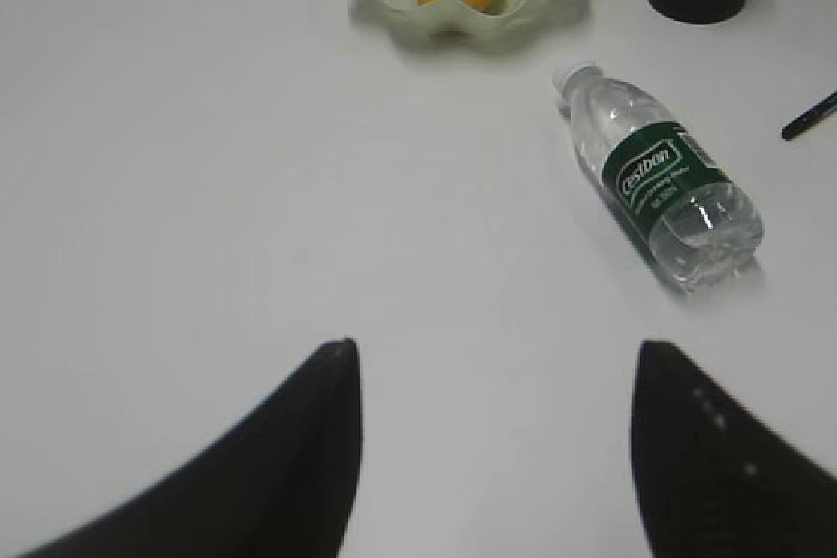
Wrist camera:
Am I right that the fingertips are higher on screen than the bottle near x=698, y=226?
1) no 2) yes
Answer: 1) no
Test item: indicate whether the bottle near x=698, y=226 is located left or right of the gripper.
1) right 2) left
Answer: 1) right
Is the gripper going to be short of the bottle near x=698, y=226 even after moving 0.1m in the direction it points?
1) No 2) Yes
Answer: 2) Yes
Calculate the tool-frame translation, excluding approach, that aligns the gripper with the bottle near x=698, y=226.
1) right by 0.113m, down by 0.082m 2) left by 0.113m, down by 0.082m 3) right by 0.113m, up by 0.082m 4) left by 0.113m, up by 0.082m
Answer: 1) right by 0.113m, down by 0.082m
